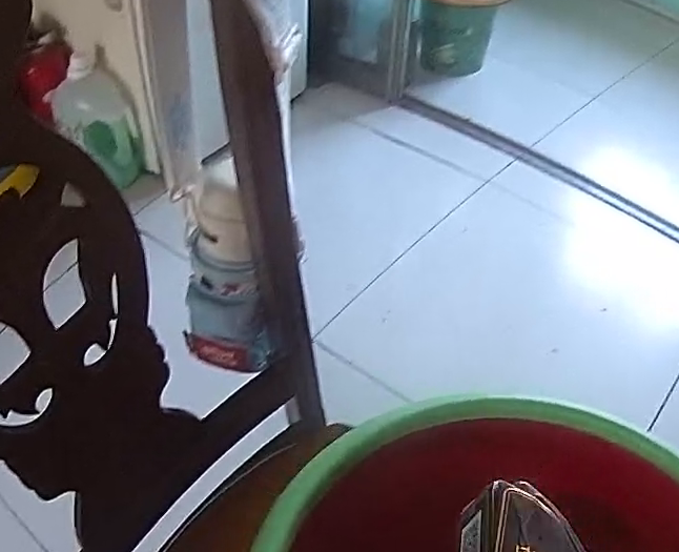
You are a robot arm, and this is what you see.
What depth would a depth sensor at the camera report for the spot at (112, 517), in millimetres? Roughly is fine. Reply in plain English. The camera sees the spot at (112, 517) at a depth of 434 mm.
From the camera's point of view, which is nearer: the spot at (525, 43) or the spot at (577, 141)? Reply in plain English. Between the spot at (525, 43) and the spot at (577, 141), the lens is nearest to the spot at (577, 141).
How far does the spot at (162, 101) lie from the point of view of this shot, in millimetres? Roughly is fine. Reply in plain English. The range from the camera to the spot at (162, 101) is 434 mm.
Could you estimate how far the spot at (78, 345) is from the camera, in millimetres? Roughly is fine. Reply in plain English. The estimated depth of the spot at (78, 345) from the camera is 375 mm.
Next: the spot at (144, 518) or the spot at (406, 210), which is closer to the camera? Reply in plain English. Looking at the spot at (144, 518) and the spot at (406, 210), the camera sits closer to the spot at (144, 518).
